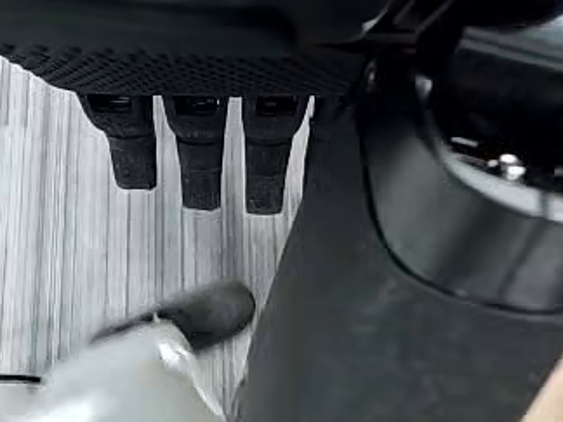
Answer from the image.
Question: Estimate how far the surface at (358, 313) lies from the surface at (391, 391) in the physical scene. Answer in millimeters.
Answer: Around 11 mm, point to point.

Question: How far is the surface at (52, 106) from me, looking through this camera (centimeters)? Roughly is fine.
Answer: I'd estimate 60 cm.

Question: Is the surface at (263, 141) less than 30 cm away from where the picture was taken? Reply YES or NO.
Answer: YES

